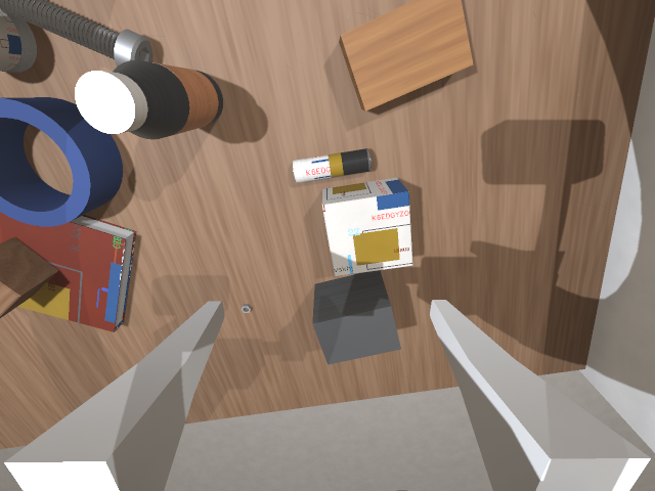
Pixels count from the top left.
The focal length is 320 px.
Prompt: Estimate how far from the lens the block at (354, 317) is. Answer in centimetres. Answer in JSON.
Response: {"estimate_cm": 30.2}

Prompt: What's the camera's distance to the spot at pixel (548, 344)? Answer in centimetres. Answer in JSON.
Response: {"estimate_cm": 40.8}

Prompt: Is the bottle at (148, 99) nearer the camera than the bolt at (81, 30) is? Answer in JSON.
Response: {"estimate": true}

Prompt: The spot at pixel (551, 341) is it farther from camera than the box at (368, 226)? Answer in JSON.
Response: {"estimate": true}

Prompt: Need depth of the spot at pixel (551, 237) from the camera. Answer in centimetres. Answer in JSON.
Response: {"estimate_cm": 34.5}

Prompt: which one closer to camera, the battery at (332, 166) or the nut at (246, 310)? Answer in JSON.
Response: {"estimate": "battery"}

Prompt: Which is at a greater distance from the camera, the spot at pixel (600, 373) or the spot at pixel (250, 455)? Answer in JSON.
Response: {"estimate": "spot at pixel (250, 455)"}

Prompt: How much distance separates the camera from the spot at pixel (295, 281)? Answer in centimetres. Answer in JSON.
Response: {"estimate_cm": 36.7}

